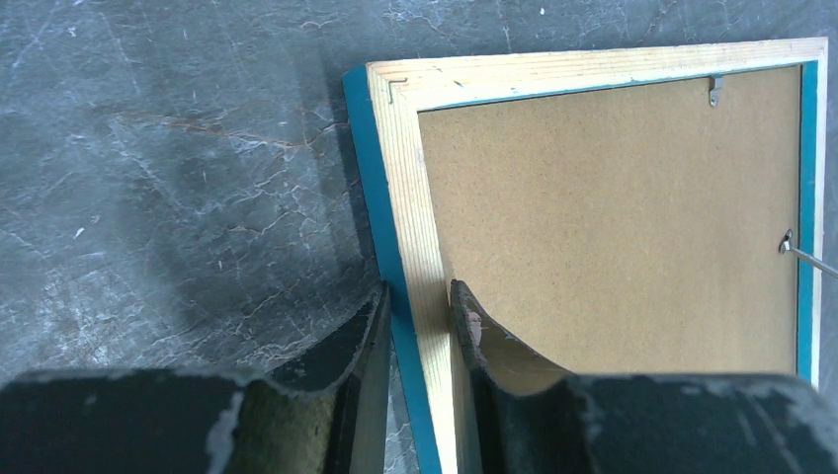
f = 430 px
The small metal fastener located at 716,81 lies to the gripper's right.
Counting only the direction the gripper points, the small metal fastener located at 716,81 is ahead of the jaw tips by 0.130 meters.
